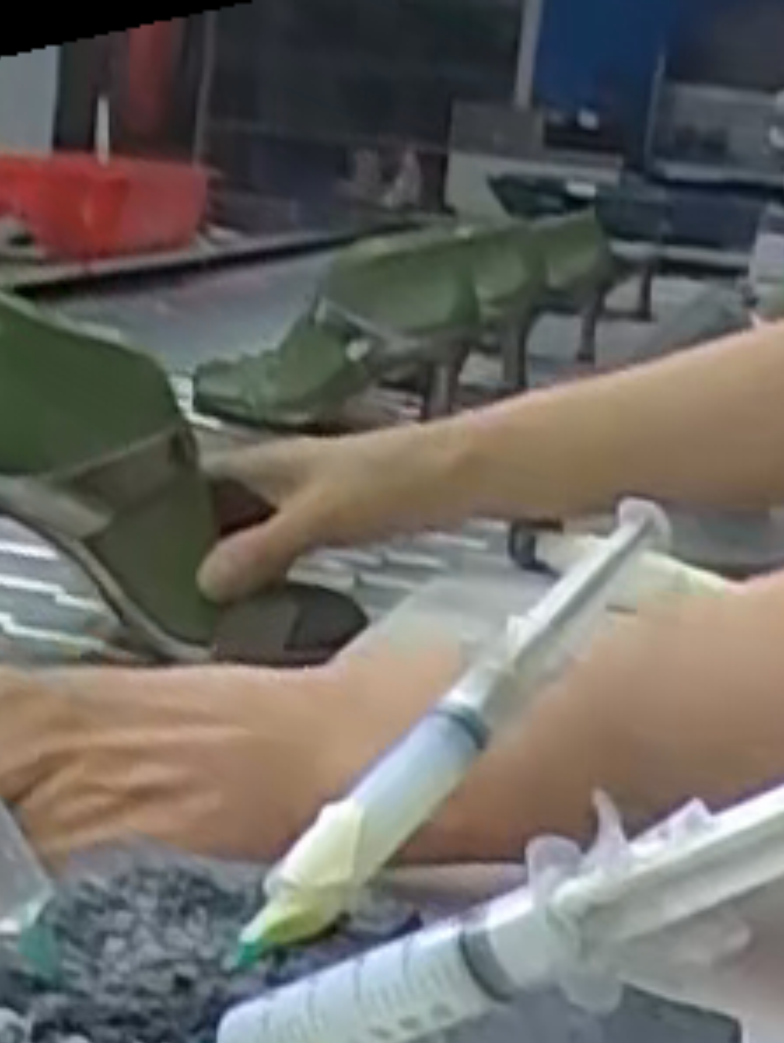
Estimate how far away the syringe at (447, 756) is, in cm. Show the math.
Endpoints: (652, 501), (242, 964)
Real span ≈ 14.7 cm
Apparent span = √((652 − 242)² + (964 − 501)²) = 618 px
Focal length ≈ 2000 px
Depth = focal length × real span / apparent span = 2000 × 14.7 / 618 = 47.6 cm
